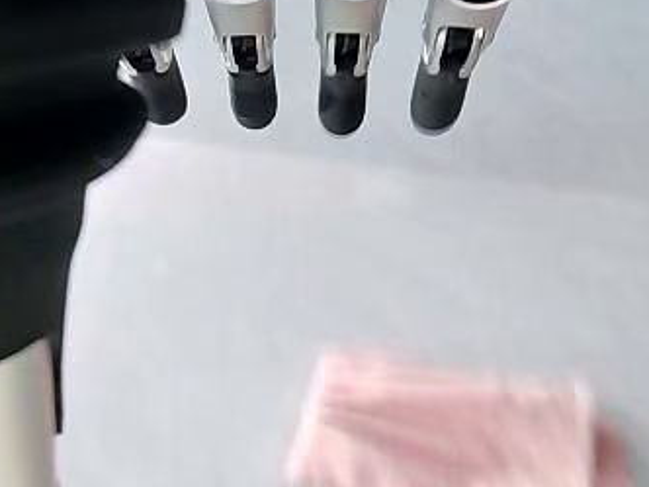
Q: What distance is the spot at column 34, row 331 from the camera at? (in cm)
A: 6.6 centimeters
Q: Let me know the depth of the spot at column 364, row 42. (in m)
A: 0.186 meters
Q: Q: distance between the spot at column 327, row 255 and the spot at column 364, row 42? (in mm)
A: 895 millimeters
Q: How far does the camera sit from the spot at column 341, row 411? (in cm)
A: 74.3 centimeters
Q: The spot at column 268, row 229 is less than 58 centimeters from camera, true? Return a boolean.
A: False
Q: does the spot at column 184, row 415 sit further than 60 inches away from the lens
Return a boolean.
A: False
